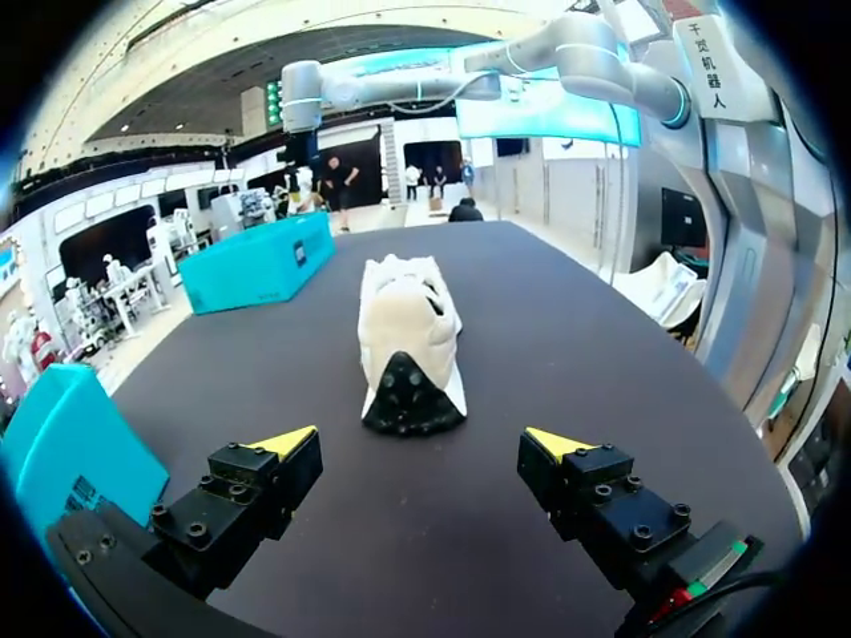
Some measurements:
Is the shoe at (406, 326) too wide to grasp if the fingers open to 200 millimetres? (yes/no)
Answer: No
Consider the shoe. Is the shoebox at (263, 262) to its right or its left in the image?
Answer: left
Look at the shoebox. Is the shoe farther from the camera than that, or closer?
Answer: closer
